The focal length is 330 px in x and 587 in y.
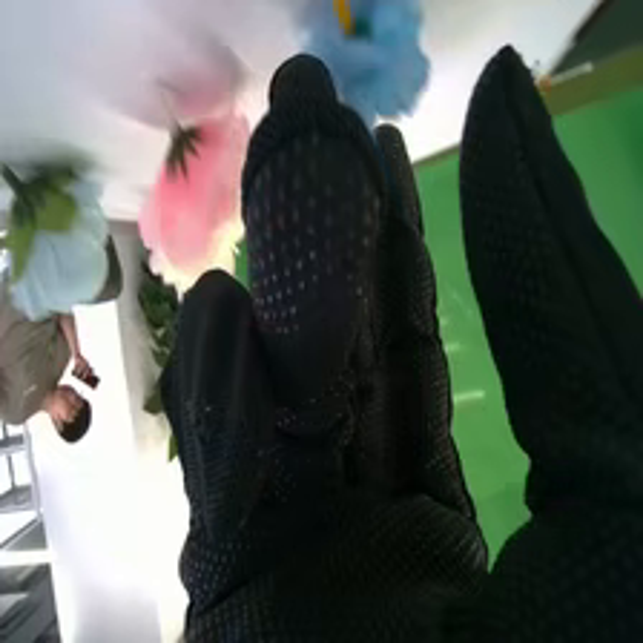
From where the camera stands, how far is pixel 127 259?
270.2 cm

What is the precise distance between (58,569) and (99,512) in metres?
0.536

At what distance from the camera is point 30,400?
1.968 m

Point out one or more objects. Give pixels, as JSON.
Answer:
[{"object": "pink flower", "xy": [196, 188]}, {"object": "light blue flower", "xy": [55, 236]}]

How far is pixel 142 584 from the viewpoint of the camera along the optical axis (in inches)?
108.05

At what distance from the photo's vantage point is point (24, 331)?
6.350 feet

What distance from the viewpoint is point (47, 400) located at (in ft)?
6.840

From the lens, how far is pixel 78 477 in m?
2.764

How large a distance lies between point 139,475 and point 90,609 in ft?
2.911

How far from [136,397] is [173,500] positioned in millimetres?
654

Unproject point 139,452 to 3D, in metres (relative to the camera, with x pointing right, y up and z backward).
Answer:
(-1.556, -0.627, -2.703)

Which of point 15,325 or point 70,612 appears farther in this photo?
point 70,612

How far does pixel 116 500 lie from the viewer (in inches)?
107.37

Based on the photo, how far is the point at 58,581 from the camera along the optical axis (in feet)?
9.386

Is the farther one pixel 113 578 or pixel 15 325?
pixel 113 578

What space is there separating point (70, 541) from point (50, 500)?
0.266m

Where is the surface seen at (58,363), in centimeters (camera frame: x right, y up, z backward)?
(-171.4, -15.9, -207.1)
